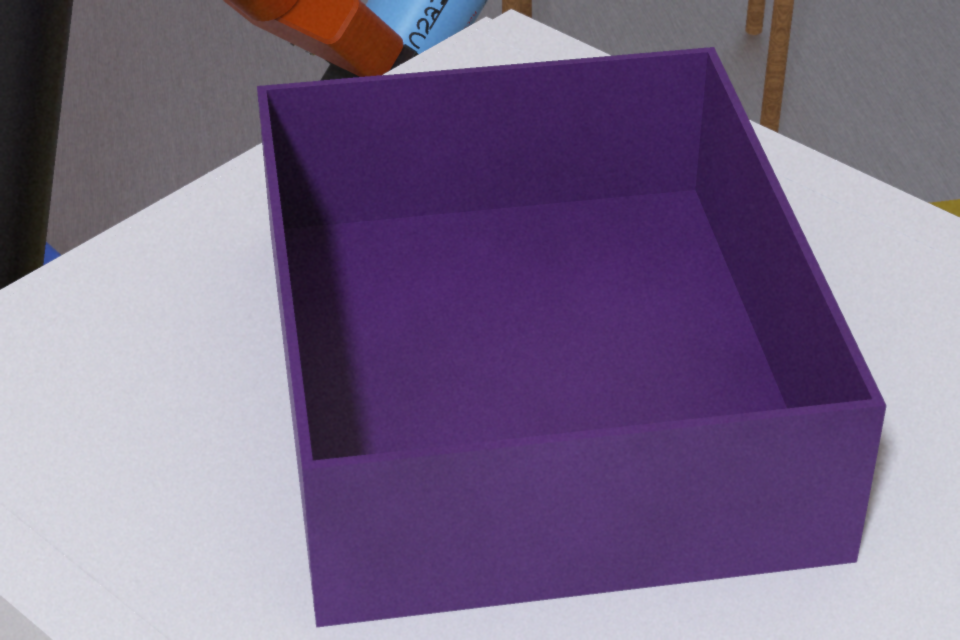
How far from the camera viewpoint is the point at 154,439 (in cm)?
47.7

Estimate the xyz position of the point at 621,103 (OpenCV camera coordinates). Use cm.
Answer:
(4.1, -6.2, 53.1)

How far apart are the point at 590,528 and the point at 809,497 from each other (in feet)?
0.17

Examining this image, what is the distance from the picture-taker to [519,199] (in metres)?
0.55

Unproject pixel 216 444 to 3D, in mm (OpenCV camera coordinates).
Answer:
(-68, 32, 475)

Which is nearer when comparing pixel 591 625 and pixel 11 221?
pixel 591 625

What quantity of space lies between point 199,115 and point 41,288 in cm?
237.2

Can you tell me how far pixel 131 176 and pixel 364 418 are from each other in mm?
2318

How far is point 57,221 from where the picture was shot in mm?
2648

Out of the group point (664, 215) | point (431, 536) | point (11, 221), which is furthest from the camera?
point (11, 221)

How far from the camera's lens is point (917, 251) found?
1.762 ft

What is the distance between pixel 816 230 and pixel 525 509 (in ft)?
0.57

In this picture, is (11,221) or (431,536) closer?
(431,536)

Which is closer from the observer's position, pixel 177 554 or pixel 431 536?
pixel 431 536

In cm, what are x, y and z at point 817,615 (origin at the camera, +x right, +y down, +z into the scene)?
(7.9, 6.9, 43.1)

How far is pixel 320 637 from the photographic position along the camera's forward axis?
1.398 ft

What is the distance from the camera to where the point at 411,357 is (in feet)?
1.63

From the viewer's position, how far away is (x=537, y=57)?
2.026ft

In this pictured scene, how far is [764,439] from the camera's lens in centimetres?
41.2

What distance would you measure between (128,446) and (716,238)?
179 mm

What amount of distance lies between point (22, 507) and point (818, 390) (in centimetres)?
19.8

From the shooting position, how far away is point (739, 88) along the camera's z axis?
2913 millimetres

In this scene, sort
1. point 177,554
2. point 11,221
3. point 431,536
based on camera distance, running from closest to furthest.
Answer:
point 431,536
point 177,554
point 11,221
